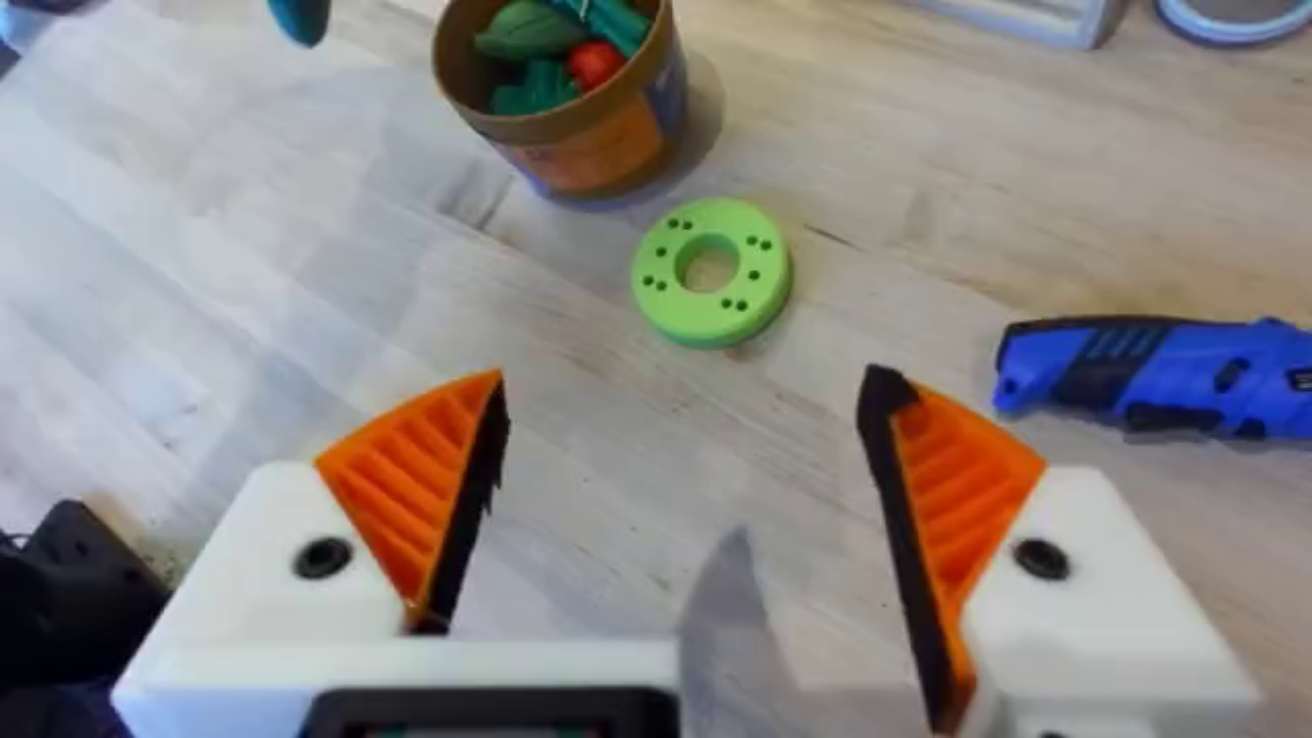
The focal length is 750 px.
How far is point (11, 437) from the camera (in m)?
0.540
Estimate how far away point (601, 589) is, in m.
0.386
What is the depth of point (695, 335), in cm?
40.5
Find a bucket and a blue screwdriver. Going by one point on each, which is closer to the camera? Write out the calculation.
Bucket: pixel (595, 126), depth ≈ 39.9 cm
Blue screwdriver: pixel (1159, 374), depth ≈ 31.7 cm
Comparison: 31.7 < 39.9
Answer: blue screwdriver
